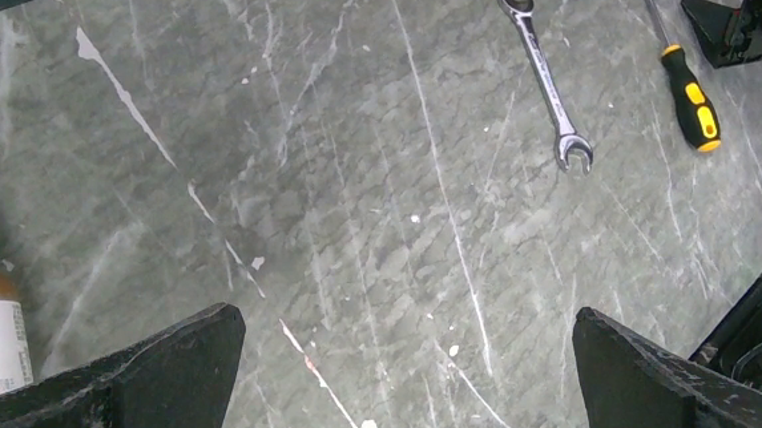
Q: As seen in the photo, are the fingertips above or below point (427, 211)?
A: Below
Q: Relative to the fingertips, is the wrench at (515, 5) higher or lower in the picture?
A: Higher
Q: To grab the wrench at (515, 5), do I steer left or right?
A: Right
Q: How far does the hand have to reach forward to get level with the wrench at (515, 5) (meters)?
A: 0.384 m
